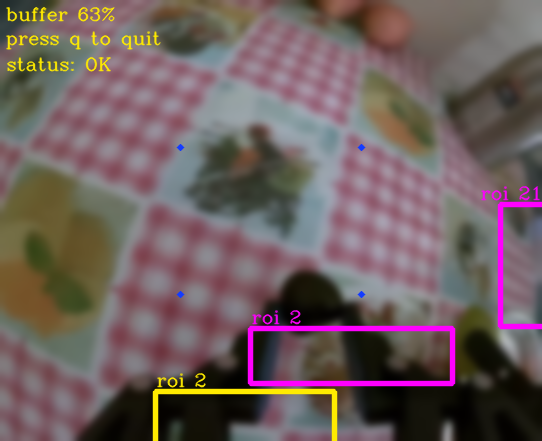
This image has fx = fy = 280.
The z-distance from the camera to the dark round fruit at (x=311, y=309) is 4.3 in.
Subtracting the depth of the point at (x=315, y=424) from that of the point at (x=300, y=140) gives 2.5 in.
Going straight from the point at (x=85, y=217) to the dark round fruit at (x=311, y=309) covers 6.0 in.
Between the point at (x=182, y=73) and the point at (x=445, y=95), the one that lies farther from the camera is the point at (x=445, y=95).
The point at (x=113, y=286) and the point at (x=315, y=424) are 6.3 in apart.
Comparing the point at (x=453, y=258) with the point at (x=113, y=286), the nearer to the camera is the point at (x=113, y=286).
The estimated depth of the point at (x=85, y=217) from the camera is 6.2 in.
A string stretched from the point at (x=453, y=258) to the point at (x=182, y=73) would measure 12.1 in.
